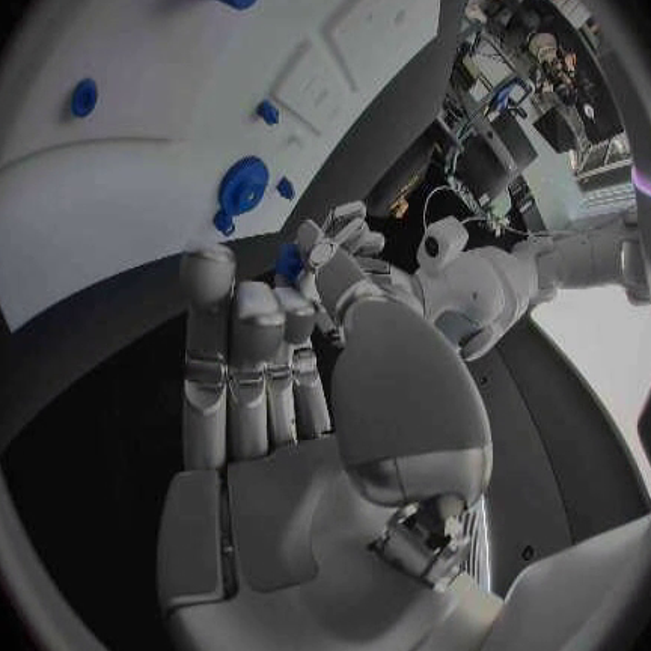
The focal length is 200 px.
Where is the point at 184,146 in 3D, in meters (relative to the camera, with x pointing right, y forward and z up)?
(-0.107, 0.107, 0.106)

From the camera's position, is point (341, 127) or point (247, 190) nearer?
point (247, 190)

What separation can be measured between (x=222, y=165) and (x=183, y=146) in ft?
0.16

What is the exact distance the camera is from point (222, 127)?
12.0 centimetres

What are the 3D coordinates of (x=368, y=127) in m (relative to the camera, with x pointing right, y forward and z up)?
(0.076, 0.291, 0.285)

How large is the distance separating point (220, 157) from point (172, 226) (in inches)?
2.75

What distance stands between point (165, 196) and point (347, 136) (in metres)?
0.28

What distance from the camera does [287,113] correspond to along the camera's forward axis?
157 millimetres

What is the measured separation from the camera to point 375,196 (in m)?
1.34

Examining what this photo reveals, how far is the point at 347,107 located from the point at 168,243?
250 millimetres

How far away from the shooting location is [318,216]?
1.547 feet

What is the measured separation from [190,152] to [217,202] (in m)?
0.07

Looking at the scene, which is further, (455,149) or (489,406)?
(489,406)

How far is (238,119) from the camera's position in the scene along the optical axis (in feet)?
0.41

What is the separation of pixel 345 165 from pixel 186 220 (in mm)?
315

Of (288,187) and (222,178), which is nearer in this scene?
(222,178)

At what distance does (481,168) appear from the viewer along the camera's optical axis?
2.800 ft

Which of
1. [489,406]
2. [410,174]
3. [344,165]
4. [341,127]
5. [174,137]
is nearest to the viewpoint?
[174,137]

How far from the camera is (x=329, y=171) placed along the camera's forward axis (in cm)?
33.0

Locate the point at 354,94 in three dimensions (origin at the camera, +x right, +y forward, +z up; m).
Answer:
(0.035, 0.189, 0.233)

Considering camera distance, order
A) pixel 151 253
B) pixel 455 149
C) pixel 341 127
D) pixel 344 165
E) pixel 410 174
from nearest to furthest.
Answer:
pixel 151 253
pixel 341 127
pixel 344 165
pixel 455 149
pixel 410 174

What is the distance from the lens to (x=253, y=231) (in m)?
0.29

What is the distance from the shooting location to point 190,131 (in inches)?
4.03
